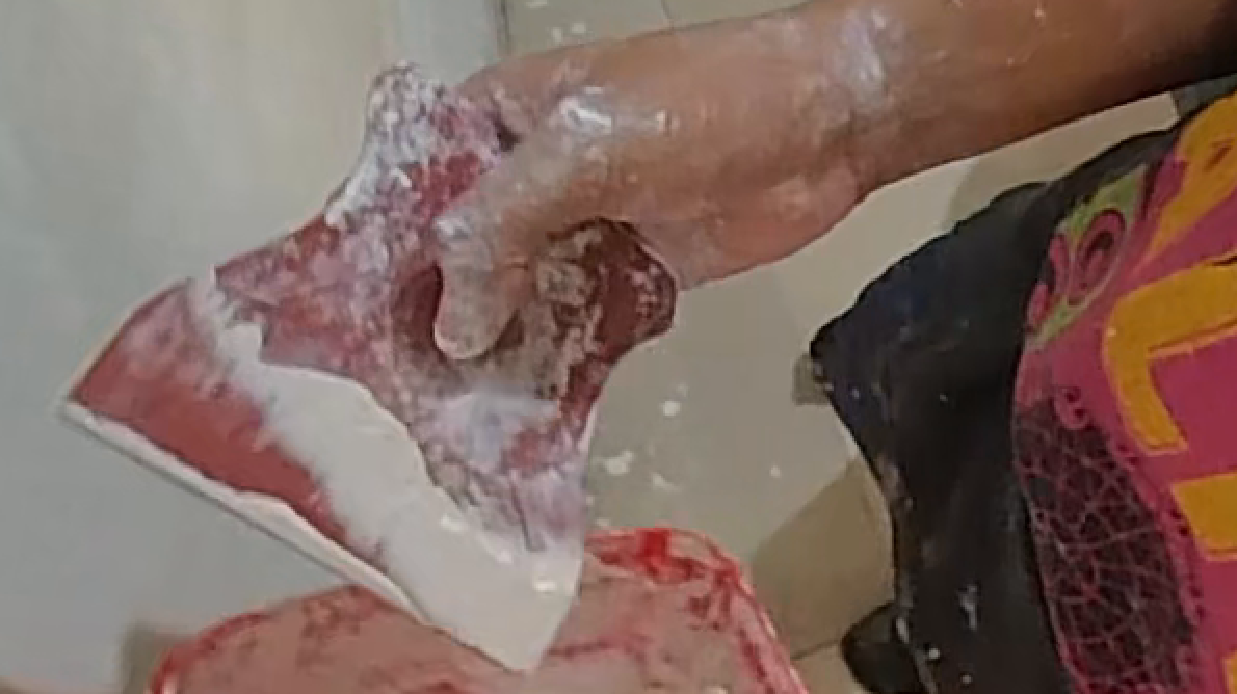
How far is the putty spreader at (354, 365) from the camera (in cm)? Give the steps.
Endpoints: (106, 341), (572, 609)
Physical size: about 12.8 cm
Size in pixels = sqrt((572 - 106)^2 + (609 - 341)^2) = 538 px
Focal length: about 1270 px
Depth = focal length * physical size / size in pixels = 1270 * 12.8 / 538 = 30.2 cm
